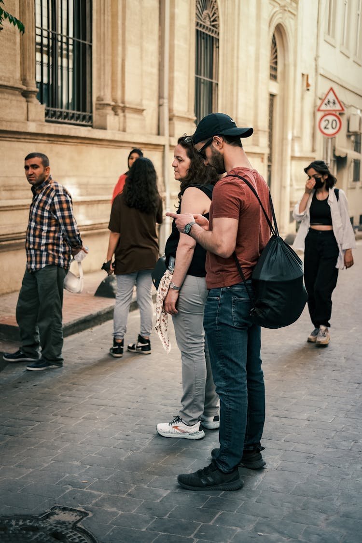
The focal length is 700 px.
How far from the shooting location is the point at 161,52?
44.5 ft

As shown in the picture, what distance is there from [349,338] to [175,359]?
7.19 feet

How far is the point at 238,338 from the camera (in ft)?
13.0

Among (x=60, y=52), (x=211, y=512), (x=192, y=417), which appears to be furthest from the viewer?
(x=60, y=52)

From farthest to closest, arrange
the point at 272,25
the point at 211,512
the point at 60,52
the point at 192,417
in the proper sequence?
the point at 272,25, the point at 60,52, the point at 192,417, the point at 211,512

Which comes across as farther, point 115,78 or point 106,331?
point 115,78

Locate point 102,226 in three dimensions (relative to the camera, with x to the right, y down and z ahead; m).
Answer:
(-1.32, -0.76, 11.80)

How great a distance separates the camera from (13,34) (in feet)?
31.1

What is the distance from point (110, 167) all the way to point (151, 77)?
2.42 m

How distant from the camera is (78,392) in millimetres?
5848

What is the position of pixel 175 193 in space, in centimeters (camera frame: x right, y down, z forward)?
(-10, -159, 1426)

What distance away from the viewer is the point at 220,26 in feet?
54.9

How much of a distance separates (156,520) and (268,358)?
3600mm

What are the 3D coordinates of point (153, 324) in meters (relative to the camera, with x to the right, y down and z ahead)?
(-0.34, 0.66, 8.80)

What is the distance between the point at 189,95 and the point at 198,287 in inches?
427

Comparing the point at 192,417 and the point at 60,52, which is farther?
the point at 60,52

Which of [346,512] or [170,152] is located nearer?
[346,512]

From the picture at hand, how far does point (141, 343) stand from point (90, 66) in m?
6.58

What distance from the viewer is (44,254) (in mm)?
6465

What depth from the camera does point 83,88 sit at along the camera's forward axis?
39.2 feet

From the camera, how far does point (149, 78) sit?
1334cm

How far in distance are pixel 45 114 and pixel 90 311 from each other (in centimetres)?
372

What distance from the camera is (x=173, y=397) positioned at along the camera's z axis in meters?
5.74
